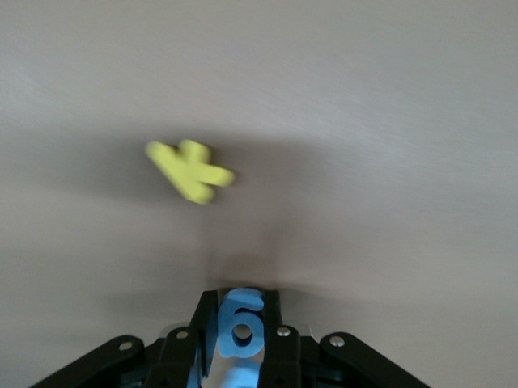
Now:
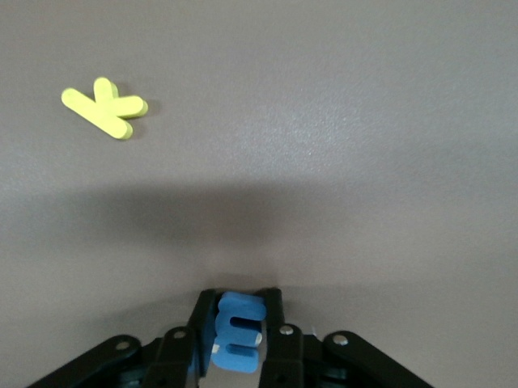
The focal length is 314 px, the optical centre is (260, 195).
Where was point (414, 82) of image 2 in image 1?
[488, 224]
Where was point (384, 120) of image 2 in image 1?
[447, 251]
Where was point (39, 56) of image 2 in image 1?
[140, 100]
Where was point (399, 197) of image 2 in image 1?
[435, 322]
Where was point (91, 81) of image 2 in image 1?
[183, 136]
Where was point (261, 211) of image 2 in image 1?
[305, 299]
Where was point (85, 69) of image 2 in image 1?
[179, 124]
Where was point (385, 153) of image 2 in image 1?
[437, 280]
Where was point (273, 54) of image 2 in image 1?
[363, 160]
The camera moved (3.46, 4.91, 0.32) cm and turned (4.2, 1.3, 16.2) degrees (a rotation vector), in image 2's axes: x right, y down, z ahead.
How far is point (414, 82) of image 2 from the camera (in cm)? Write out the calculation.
In image 1: (488, 224)
Lens distortion: small
With the camera's turn undone = (488, 224) rotated by (-4.2, -1.3, -16.2) degrees = (480, 183)
Shift in y = 183 - 82 = 101 px
Pixels from centre = 183 - 195 = -12 px
Depth = (focal length · move down - pixels from centre · move ahead) / shift = (314 · 4.91 - (-12) · 0.32) / 101 = (1541.74 - (-3.84)) / 101 = 1545.58 / 101 = 15.3 cm
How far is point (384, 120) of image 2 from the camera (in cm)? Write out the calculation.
In image 1: (447, 251)
Lens distortion: small
With the camera's turn undone = (447, 251) rotated by (-4.2, -1.3, -16.2) degrees = (451, 220)
Shift in y = 220 - 120 = 100 px
Pixels from centre = 220 - 195 = 25 px
Depth = (focal length · move down - pixels from centre · move ahead) / shift = (314 · 4.91 - 25 · 0.32) / 100 = (1541.74 - 8) / 100 = 1533.74 / 100 = 15.3 cm
